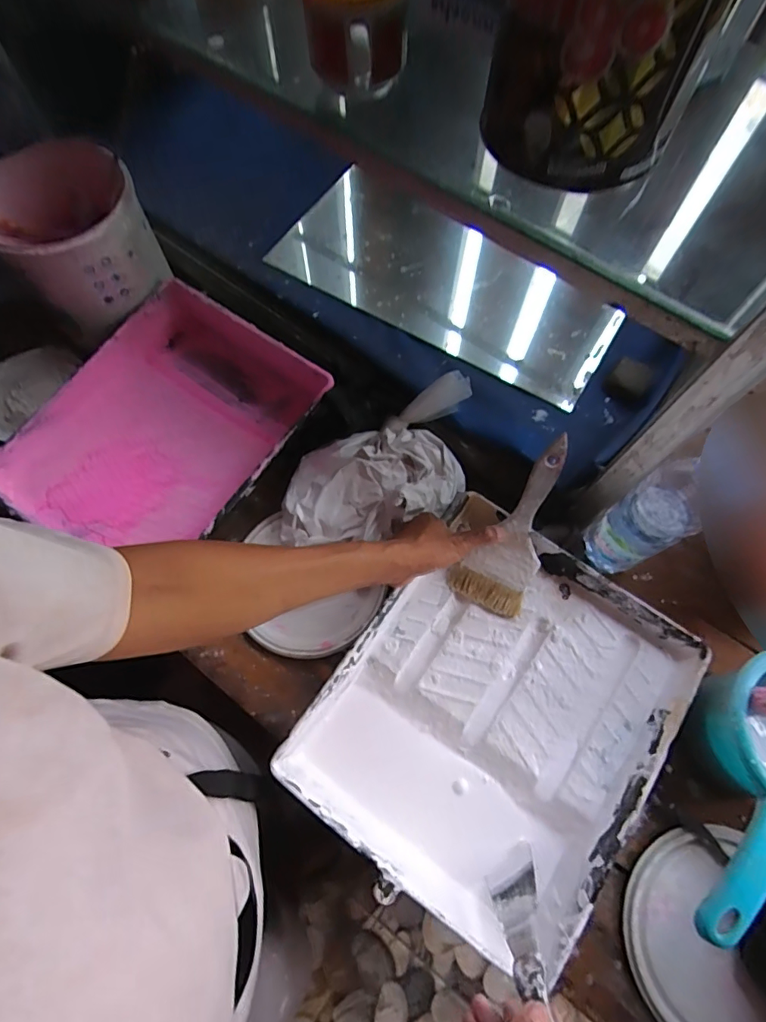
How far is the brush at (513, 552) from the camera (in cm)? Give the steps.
Edges: (568, 442), (449, 588)
Physical span across the line of sight ≈ 19.7 cm
Span in the image = sqrt((568 - 449)^2 + (588 - 442)^2) = 188 px
Focal length ≈ 490 px
Depth = focal length * physical span / span in the image = 490 * 19.7 / 188 = 51.3 cm
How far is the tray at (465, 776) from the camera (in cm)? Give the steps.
Edges: (606, 578), (396, 892)
Physical span across the line of sight ≈ 38.4 cm
Span in the image = sqrt((606 - 396)^2 + (892 - 578)^2) = 378 px
Depth = focal length * physical span / span in the image = 490 * 38.4 / 378 = 49.8 cm
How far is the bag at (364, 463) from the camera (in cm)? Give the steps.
Edges: (282, 505), (472, 392)
Physical span across the line of sight ≈ 25.8 cm
Span in the image = sqrt((472 - 282)^2 + (505 - 392)^2) = 221 px
Depth = focal length * physical span / span in the image = 490 * 25.8 / 221 = 57.2 cm
